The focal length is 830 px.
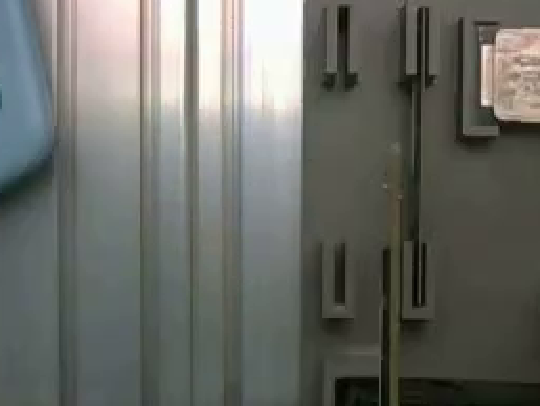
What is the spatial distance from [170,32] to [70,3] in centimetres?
5.1

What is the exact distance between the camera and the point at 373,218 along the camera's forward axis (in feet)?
1.283

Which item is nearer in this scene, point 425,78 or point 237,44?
point 425,78

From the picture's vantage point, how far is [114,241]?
1.317 feet

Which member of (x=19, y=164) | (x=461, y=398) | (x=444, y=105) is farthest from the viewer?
(x=444, y=105)

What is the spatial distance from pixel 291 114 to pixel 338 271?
79mm

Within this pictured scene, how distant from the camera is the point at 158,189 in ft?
1.320

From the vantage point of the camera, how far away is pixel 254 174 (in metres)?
0.400

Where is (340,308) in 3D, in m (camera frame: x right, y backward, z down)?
(0.032, -0.372, 0.048)

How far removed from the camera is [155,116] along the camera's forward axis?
15.91 inches

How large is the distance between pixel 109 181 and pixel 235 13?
101mm

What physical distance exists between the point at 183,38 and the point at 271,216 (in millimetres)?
96

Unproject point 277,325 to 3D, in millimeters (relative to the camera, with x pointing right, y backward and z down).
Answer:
(4, -398, 59)

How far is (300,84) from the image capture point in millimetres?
402

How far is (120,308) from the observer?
401 mm

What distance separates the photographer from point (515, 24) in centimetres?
39.2

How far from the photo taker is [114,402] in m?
0.400

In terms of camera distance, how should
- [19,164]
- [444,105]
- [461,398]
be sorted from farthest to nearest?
[444,105], [19,164], [461,398]

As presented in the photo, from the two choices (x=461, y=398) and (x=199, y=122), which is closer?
(x=461, y=398)

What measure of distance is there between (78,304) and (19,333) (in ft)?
0.104

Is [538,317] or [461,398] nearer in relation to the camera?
[461,398]

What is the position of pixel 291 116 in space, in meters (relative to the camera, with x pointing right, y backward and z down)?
(0.011, -0.401, -0.042)

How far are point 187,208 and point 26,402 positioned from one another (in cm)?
12.2
